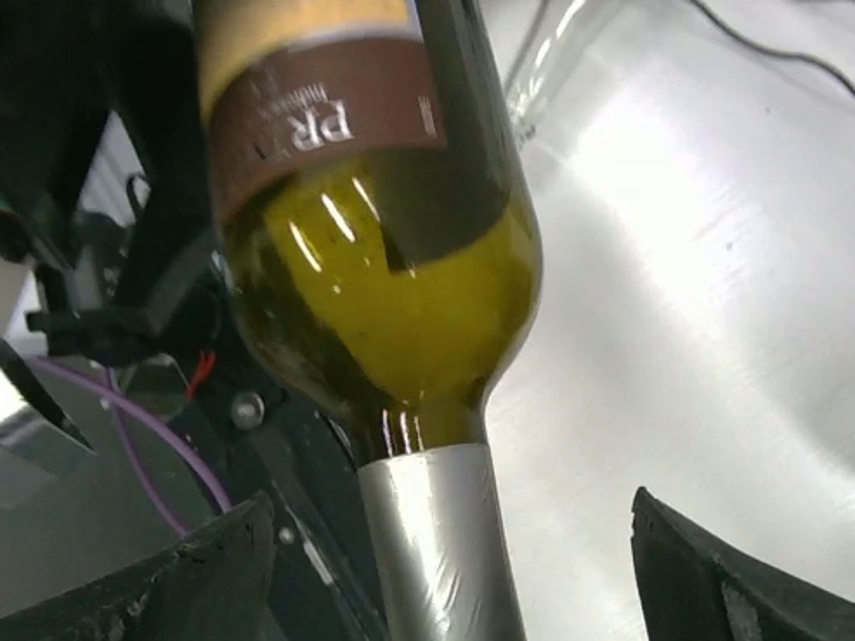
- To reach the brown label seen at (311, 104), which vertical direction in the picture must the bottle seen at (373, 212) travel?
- Up
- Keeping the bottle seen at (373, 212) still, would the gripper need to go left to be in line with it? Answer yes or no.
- Yes
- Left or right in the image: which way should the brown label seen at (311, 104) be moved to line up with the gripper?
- Right
